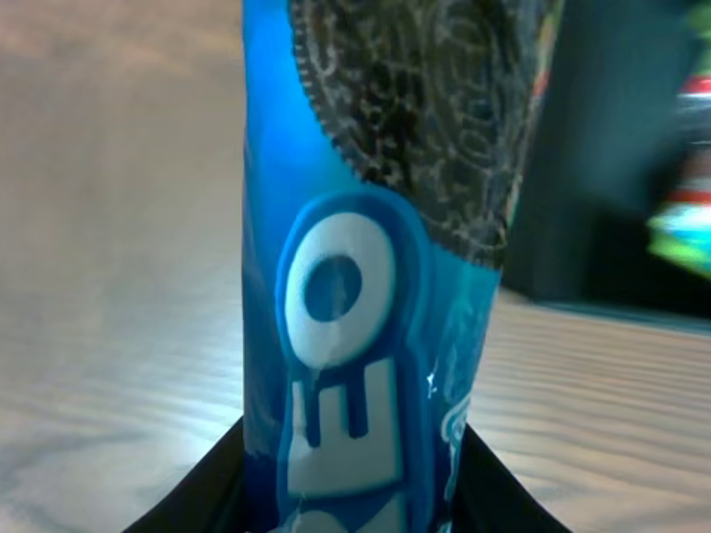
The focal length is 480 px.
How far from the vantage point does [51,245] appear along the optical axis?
0.755 feet

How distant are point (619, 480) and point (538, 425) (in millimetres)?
52

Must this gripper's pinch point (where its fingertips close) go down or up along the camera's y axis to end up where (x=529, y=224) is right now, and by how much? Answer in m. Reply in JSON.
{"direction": "up", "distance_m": 0.054}

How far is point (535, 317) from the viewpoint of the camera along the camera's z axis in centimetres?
23.6

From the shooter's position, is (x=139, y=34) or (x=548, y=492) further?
(x=548, y=492)

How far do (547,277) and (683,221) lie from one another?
62 millimetres

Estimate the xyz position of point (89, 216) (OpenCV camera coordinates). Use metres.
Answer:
(-0.129, -0.024, 0.229)

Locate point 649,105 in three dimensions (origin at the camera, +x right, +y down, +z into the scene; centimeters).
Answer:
(13.7, -7.5, 22.5)

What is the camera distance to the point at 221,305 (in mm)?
234

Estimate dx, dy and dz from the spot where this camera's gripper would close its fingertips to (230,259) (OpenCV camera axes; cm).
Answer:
(-5.8, -3.7, 13.7)

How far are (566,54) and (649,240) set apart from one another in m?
0.097

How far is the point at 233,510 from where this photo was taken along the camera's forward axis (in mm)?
68

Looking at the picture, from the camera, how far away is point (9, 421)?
0.238 meters

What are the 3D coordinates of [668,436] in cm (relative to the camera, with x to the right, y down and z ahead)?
(15.8, 8.5, 24.2)

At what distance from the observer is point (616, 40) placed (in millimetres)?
223

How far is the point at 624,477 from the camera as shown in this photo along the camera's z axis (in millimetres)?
244

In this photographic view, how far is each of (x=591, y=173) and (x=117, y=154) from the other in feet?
0.739

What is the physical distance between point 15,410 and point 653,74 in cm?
35.1

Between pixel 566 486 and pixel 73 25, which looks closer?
pixel 73 25

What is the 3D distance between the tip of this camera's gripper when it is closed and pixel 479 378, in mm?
158

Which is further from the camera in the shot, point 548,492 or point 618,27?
point 548,492

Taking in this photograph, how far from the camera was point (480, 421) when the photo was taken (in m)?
0.240

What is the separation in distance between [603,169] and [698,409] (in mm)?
130

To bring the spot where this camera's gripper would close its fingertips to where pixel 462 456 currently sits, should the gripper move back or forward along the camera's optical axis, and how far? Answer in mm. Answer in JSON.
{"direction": "back", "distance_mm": 24}

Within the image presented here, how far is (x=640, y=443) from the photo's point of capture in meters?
0.242
